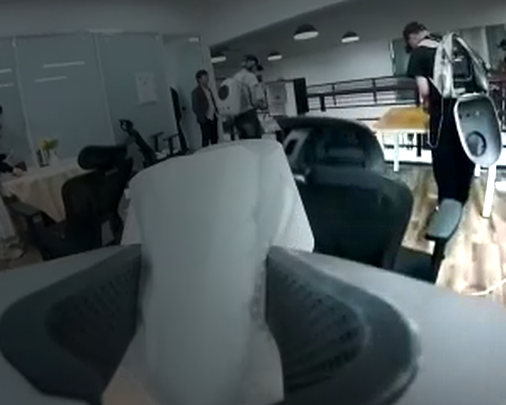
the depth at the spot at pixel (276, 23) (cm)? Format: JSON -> {"value_cm": 322}
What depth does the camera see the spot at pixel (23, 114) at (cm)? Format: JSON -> {"value_cm": 224}
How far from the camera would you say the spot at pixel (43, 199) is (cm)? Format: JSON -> {"value_cm": 194}
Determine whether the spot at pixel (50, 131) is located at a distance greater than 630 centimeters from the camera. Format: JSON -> {"value": false}
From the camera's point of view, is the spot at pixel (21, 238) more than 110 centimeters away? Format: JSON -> {"value": true}
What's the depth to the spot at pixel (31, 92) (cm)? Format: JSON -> {"value_cm": 224}
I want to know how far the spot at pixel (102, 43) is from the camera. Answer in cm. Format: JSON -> {"value_cm": 273}
